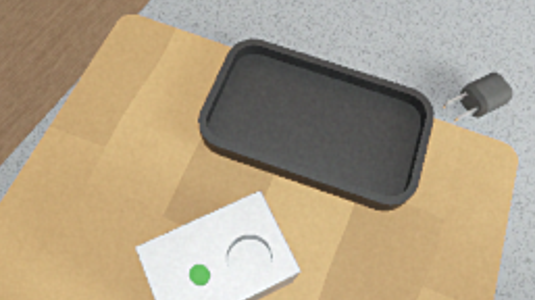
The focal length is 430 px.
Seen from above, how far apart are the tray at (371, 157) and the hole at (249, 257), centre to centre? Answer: around 109 mm
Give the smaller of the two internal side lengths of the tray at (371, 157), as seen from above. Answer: around 77 mm
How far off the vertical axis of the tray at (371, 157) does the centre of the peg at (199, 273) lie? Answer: around 128 mm
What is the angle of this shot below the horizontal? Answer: around 67°
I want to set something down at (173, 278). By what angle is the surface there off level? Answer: around 0°
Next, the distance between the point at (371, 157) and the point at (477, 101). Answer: around 83 mm
